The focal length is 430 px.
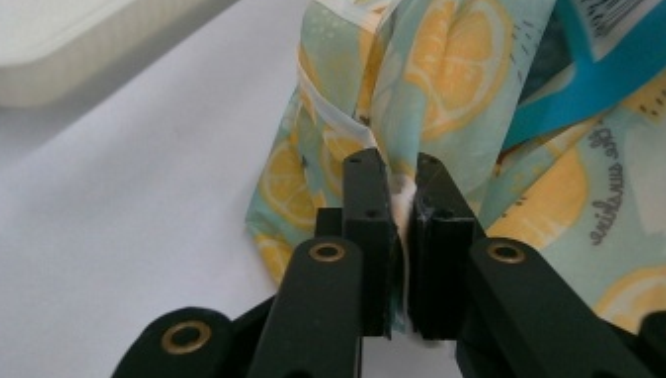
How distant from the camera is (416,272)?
0.282 ft

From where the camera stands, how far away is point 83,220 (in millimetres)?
179

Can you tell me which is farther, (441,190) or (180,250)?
(180,250)

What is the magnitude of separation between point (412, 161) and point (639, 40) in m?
0.062

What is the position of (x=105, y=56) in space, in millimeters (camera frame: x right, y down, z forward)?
(-105, -61, 199)

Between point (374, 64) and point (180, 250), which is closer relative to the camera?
point (374, 64)

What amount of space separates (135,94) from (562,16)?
184 millimetres

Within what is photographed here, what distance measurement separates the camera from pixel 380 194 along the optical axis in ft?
0.292

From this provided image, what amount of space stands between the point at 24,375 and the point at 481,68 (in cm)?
18.3

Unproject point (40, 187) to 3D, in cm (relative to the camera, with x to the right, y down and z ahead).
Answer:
(-11.9, -0.1, 17.7)

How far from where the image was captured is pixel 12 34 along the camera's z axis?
0.194 meters

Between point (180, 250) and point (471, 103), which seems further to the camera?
point (180, 250)

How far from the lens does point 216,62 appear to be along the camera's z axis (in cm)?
23.4

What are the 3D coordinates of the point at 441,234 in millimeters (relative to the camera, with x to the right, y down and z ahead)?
(20, 8, 80)

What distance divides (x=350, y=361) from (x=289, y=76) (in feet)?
0.713

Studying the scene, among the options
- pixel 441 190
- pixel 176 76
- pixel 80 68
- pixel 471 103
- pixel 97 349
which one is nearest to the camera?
pixel 441 190

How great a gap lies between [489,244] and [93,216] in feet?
0.541

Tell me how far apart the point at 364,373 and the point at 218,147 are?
0.129 meters

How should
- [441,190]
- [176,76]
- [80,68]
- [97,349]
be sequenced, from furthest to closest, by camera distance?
[176,76] > [80,68] > [97,349] > [441,190]

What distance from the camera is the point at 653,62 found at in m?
0.099

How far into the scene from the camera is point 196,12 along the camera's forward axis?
0.241 m

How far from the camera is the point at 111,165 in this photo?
192 mm

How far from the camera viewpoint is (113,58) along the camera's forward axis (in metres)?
0.206
